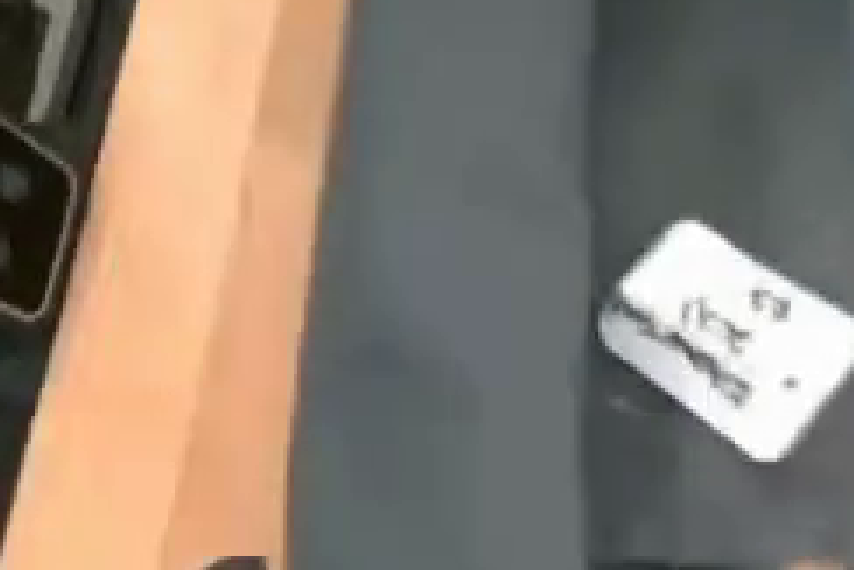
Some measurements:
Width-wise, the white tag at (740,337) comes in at thirty-four millimetres.
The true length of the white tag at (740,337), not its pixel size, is fifty-one millimetres.
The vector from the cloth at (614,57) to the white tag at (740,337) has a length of seventy-six millimetres.
